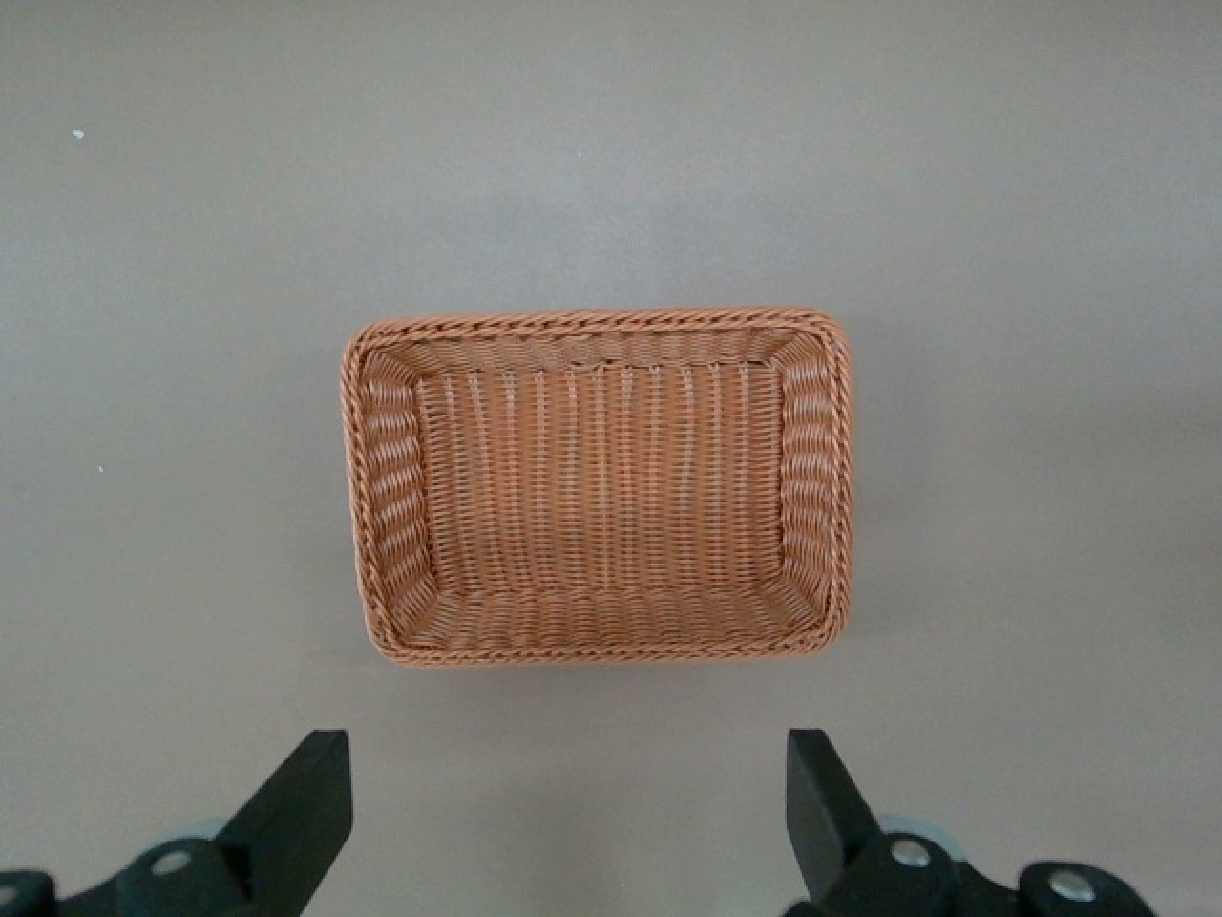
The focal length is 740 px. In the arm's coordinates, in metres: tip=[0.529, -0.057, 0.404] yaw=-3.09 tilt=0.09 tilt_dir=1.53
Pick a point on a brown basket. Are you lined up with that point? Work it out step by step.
Brown basket: pixel (587, 486)
Spot straight below the gripper: (607, 452)
Offset right in the picture ~ -0.016 m
Offset up in the picture ~ -0.024 m
Picture right, in the arm's axes = (cos(yaw), sin(yaw)) = (cos(-3.09), sin(-3.09)) = (-0.999, -0.052)
Picture up, in the arm's axes = (-sin(yaw), cos(yaw)) = (0.052, -0.999)
Move = offset right * picture right + offset up * picture up = -0.016 * (-0.999, -0.052) + (-0.024) * (0.052, -0.999) = (0.015, 0.025) m
New position = tip + move = (0.529, -0.057) + (0.015, 0.025) = (0.544, -0.032) m
Length of the move = sqrt(0.015**2 + 0.025**2) = 0.029 m
Lined up (within 0.02 m)? 0.029 >= 0.02, so no
